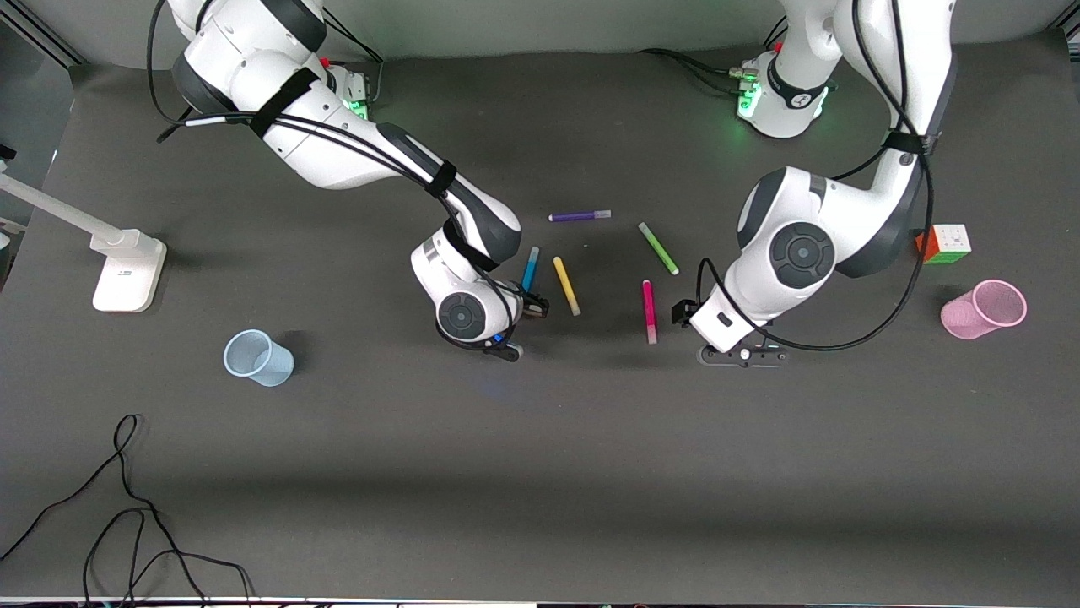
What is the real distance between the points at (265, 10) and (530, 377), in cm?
71.1
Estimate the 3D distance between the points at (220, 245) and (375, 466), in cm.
60.4
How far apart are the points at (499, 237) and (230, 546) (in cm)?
74.6
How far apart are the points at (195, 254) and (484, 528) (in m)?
0.848
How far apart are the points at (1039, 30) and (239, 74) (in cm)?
168.7
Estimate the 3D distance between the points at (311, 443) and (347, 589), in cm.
26.2
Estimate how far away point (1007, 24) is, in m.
1.263
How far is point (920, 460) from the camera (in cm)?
97.8
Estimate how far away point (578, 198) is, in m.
1.194
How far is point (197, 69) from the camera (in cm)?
68.9
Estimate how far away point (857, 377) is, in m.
1.032
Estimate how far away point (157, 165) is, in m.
1.280
